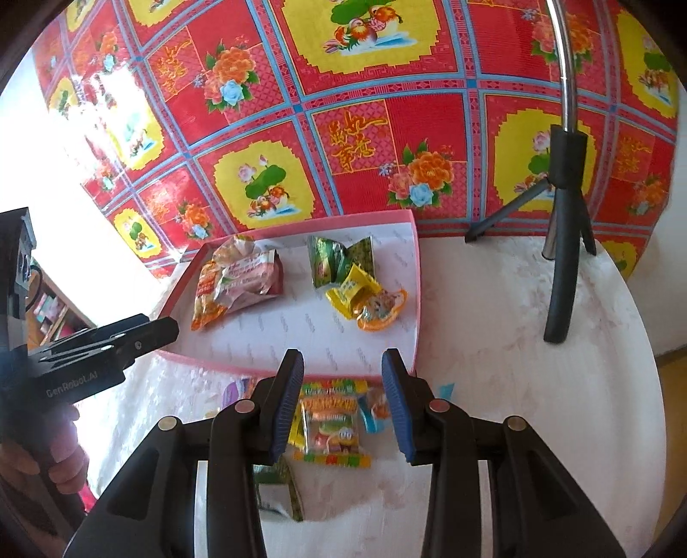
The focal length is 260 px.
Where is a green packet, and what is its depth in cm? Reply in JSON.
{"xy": [332, 260], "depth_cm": 23.1}
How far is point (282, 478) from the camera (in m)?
0.131
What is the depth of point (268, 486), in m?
0.121
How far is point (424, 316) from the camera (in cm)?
20.7
